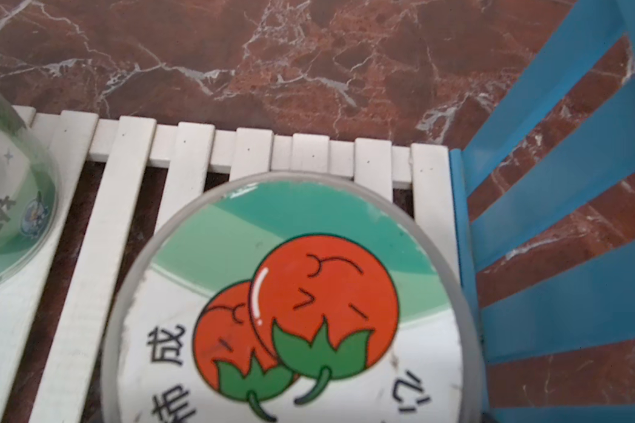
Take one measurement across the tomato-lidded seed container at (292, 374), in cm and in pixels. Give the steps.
Real size ≈ 8.0 cm
Opposite edges: (102, 363), (480, 363)
Apparent size = 480 - 102 = 378 px
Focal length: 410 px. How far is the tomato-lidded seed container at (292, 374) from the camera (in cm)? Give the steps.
Distance from the camera = focal length · real size / apparent size = 410 · 8.0 / 378 = 8.7 cm
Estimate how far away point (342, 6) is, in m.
0.284
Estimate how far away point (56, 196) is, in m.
0.192
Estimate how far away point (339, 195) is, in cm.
10.5
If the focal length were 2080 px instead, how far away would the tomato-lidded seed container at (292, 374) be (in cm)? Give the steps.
Distance from the camera = focal length · real size / apparent size = 2080 · 8.0 / 378 = 44.0 cm
